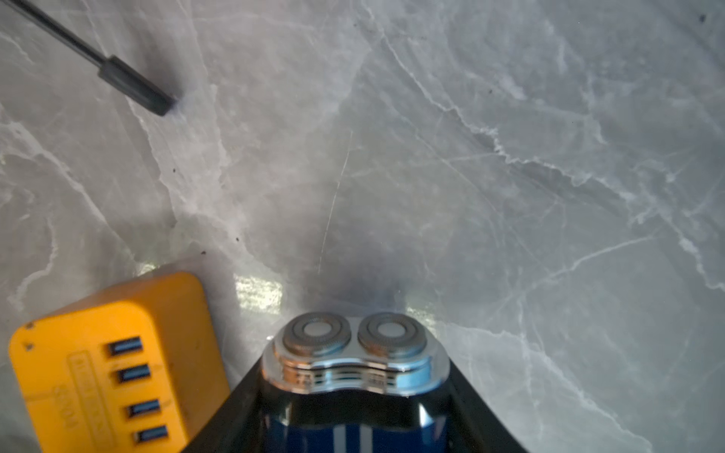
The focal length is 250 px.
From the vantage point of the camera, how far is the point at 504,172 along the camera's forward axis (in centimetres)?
11.8

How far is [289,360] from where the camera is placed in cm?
6.7

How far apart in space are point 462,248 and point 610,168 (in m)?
0.08

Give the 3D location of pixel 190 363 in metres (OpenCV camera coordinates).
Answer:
(-0.063, 0.051, 0.098)

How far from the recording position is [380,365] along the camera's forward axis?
0.07 meters

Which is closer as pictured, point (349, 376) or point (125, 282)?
point (349, 376)

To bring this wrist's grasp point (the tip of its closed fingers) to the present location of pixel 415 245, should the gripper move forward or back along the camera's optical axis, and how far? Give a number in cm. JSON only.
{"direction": "forward", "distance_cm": 2.4}

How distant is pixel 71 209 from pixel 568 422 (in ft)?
0.84

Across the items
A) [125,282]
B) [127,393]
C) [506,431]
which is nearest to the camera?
[506,431]

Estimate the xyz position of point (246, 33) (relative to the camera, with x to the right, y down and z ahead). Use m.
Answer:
(-0.046, -0.074, 0.108)

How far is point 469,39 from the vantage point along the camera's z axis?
0.369ft

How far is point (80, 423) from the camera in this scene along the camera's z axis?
88 millimetres

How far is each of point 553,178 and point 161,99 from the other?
172mm

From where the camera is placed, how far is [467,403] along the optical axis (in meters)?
0.06

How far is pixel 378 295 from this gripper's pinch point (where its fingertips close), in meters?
0.03

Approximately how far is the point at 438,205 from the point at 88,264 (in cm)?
15.9

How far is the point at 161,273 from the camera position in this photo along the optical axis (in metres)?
0.11

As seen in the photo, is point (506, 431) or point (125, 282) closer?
point (506, 431)

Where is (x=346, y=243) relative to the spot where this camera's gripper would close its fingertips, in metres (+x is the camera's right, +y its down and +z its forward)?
(-0.004, -0.041, 0.022)

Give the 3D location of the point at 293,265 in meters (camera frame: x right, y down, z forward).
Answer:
(-0.028, 0.019, 0.117)

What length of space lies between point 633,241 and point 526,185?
0.06 m

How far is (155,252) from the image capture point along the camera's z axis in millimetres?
113

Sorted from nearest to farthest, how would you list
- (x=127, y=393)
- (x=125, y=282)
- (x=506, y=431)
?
1. (x=506, y=431)
2. (x=127, y=393)
3. (x=125, y=282)

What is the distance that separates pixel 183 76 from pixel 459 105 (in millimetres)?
121

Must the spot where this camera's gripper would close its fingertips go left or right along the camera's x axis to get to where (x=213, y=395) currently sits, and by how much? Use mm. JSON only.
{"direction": "left", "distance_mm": 60}

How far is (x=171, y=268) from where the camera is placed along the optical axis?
114 millimetres
